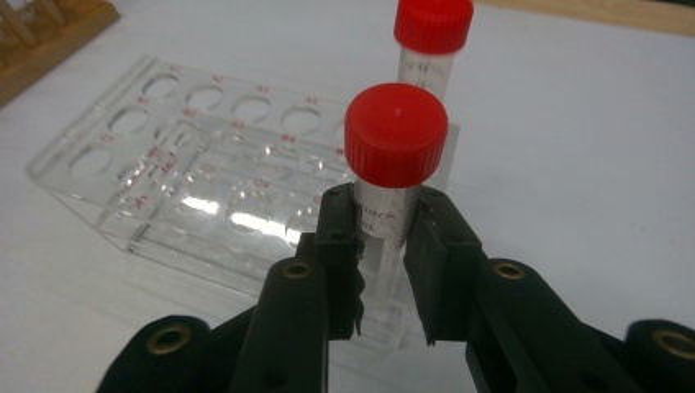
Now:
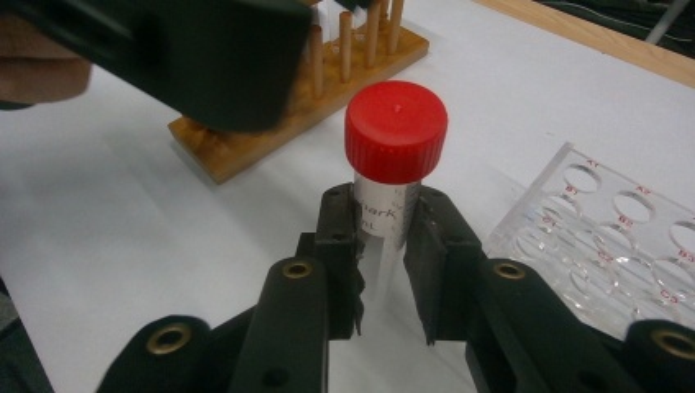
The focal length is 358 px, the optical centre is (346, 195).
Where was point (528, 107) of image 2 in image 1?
[225, 41]
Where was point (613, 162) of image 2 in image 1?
[303, 69]
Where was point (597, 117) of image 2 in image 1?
[291, 32]
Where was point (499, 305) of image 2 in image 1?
on the gripper
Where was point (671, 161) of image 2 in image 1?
[352, 53]
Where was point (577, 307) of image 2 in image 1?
[122, 210]
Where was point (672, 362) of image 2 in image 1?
on the gripper
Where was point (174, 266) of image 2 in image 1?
out of view
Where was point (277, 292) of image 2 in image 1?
on the gripper
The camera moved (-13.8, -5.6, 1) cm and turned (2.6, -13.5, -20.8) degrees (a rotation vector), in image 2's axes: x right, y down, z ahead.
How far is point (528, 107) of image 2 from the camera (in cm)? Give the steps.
Match in image 1: (225, 41)
Lens distortion: small
Corrected for the turn = (225, 41) rotated by (-2.6, 13.5, 20.8) degrees = (369, 48)
Shift in x = 369 - 528 = -159 px
Pixels from centre = 369 - 346 = 23 px
Depth = (focal length * move right - pixels from centre * move ahead) / shift = (358 * (-13.8) - 23 * 1) / (-159) = (-4940.4 - 23) / (-159) = -4963.4 / (-159) = 31.2 cm
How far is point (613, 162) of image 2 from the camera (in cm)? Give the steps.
Match in image 1: (303, 69)
Lens distortion: small
Corrected for the turn = (303, 69) rotated by (-2.6, 13.5, 20.8) degrees = (431, 93)
Shift in x = 431 - 613 = -182 px
Pixels from centre = 431 - 346 = 85 px
Depth = (focal length * move right - pixels from centre * move ahead) / shift = (358 * (-13.8) - 85 * 1) / (-182) = (-4940.4 - 85) / (-182) = -5025.4 / (-182) = 27.6 cm
